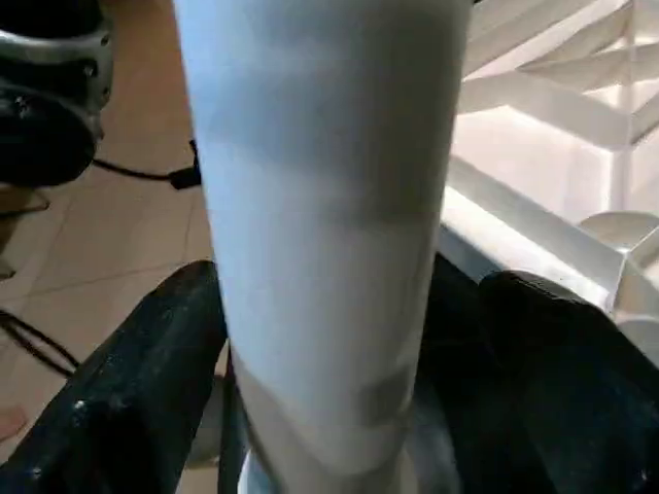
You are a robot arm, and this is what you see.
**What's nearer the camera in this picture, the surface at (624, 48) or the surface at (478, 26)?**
surface at (624, 48)

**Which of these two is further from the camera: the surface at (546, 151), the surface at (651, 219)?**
surface at (546, 151)

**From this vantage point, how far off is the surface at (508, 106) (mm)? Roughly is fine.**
322

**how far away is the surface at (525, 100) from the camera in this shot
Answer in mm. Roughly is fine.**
320

